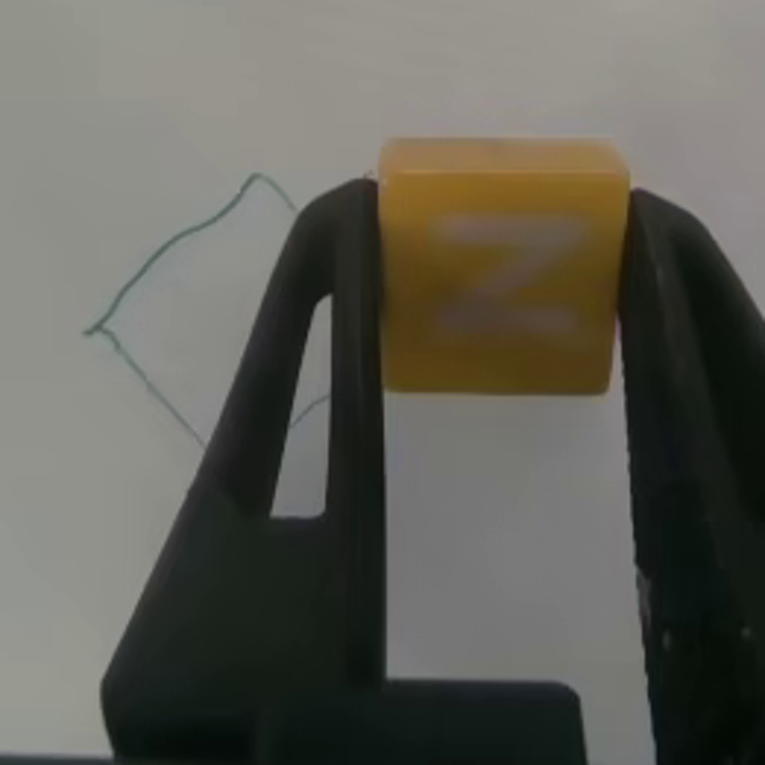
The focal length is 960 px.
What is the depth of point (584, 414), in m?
0.213
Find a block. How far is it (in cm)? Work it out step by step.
Location: (502, 209)
Edge pixels: (504, 142), (504, 394)
Span in pixels = 394 - 142 = 252 px
True span ≈ 3.3 cm
Distance from the camera = focal length * true span / span in pixels = 960 * 3.3 / 252 = 12.6 cm
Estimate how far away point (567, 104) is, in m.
0.187
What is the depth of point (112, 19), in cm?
17.2
